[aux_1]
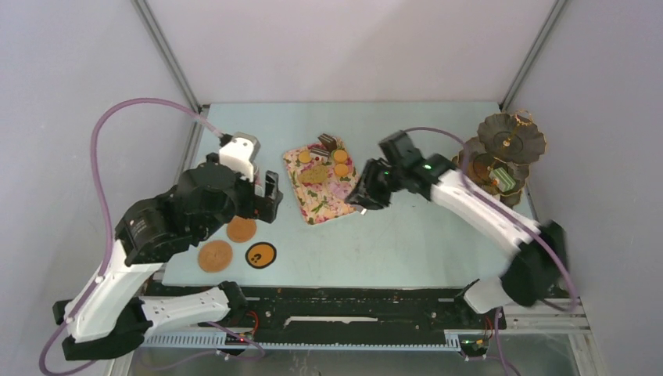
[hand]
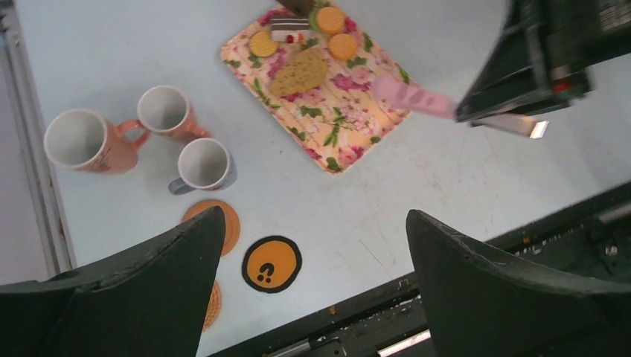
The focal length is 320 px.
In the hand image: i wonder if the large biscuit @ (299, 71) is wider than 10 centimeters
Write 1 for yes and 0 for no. 0
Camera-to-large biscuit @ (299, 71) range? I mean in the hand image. 51.4 centimeters
